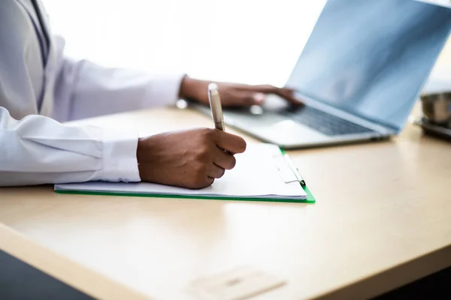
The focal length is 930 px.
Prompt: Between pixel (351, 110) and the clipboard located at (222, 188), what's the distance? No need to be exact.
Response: 391 millimeters

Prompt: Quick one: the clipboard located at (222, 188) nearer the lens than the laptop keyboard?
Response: yes

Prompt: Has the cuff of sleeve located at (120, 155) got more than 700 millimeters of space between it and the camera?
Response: yes

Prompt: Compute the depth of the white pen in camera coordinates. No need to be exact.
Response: 1144 millimeters

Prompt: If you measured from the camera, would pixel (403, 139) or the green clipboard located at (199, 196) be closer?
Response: the green clipboard located at (199, 196)

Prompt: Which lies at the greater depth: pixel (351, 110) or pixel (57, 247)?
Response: pixel (351, 110)

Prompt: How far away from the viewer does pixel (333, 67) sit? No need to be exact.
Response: 1503 millimeters

